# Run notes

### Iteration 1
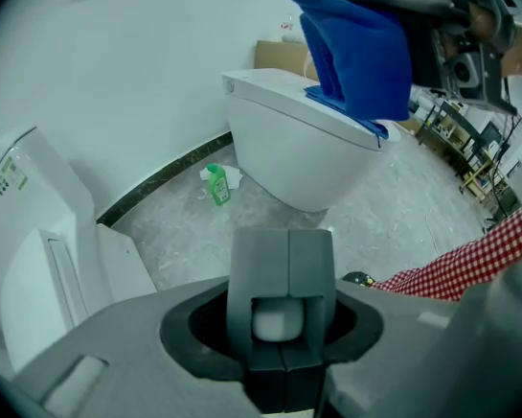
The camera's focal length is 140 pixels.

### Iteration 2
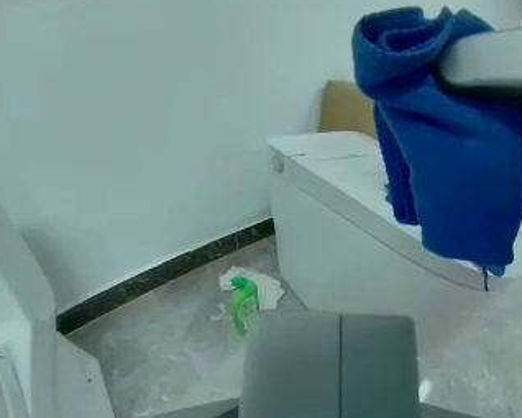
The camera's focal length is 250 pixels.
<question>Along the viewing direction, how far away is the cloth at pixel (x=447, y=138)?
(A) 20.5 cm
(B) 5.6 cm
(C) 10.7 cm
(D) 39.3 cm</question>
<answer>(C)</answer>
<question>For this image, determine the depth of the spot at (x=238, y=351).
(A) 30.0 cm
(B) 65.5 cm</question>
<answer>(B)</answer>
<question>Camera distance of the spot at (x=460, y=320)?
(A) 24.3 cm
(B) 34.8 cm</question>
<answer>(B)</answer>
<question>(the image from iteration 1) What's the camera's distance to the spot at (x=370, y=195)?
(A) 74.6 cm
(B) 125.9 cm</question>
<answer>(A)</answer>
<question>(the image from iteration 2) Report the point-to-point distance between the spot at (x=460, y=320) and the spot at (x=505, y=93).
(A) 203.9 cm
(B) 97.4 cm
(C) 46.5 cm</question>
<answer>(C)</answer>
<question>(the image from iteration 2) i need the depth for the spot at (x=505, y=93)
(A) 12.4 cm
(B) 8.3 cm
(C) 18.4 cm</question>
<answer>(B)</answer>
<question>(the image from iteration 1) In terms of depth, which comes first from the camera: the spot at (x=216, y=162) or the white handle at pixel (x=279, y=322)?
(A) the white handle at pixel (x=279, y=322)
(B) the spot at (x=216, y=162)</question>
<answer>(A)</answer>
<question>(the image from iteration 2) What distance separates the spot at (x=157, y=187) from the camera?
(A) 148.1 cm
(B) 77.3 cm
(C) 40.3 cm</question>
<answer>(B)</answer>
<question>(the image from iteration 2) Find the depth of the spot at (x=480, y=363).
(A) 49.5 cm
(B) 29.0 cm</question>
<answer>(A)</answer>
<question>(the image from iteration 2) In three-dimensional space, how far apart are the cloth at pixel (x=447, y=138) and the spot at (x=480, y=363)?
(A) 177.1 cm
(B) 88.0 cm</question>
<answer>(B)</answer>
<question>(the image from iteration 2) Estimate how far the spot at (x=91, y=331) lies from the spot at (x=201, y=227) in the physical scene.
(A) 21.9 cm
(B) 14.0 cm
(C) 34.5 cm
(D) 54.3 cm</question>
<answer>(D)</answer>
